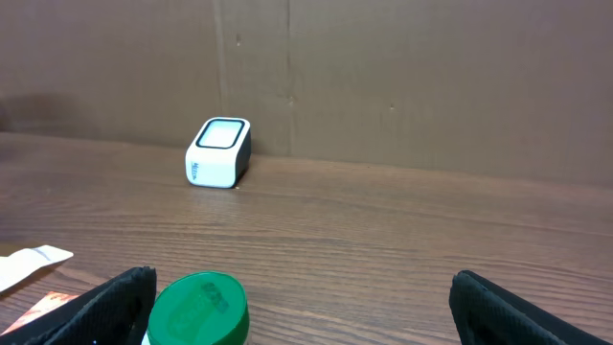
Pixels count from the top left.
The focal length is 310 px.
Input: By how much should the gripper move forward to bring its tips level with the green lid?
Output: The green lid is 7.4 centimetres ahead.
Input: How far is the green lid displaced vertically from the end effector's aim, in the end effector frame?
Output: Target offset 10.0 centimetres down.
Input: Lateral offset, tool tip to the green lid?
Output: About 7.0 centimetres left, I think.
